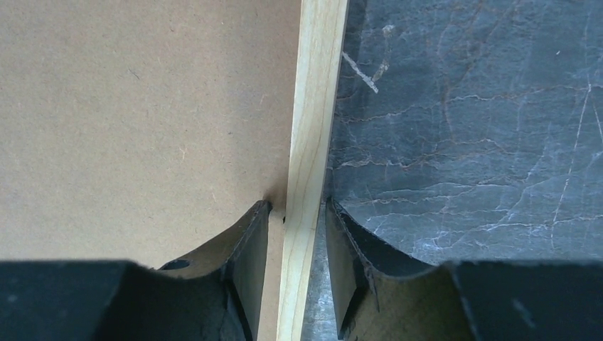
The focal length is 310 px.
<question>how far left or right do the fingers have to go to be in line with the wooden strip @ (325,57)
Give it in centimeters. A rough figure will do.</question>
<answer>right: 1</answer>
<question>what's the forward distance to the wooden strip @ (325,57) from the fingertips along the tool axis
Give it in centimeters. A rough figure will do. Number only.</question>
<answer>2</answer>
